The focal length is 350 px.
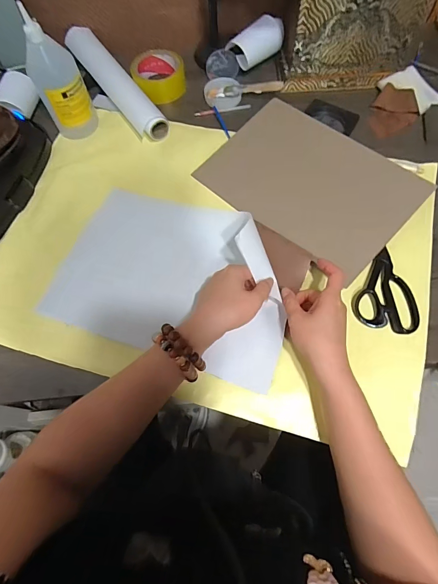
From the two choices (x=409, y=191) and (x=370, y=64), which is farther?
(x=370, y=64)

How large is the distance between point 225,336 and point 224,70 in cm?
52.3

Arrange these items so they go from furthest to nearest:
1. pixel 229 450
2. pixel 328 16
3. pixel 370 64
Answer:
1. pixel 229 450
2. pixel 370 64
3. pixel 328 16

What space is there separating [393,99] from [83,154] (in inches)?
22.05

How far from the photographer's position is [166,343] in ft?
1.232

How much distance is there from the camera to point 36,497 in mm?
312

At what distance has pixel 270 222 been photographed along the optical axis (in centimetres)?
55.5

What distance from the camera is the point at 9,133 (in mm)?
543

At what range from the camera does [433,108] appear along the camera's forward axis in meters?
0.613

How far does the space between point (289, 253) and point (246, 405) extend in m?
0.222

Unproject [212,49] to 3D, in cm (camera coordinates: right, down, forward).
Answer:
(-1.3, -47.0, 67.3)

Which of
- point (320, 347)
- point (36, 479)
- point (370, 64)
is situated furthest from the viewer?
point (370, 64)

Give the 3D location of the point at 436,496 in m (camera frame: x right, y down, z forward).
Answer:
(0.640, 0.602, 1.020)

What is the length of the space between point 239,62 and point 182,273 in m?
0.434

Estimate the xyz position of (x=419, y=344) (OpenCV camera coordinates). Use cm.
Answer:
(26.7, 7.0, 46.1)

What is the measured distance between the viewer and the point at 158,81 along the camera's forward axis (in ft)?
2.077

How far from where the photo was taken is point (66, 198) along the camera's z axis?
0.583 meters

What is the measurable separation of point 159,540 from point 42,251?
44.9 centimetres

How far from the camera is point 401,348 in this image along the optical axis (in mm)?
460

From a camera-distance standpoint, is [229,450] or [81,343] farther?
[229,450]

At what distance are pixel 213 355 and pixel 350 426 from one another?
196mm

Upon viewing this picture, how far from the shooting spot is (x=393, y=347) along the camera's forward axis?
46.0 cm

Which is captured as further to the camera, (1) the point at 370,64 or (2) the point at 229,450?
(2) the point at 229,450
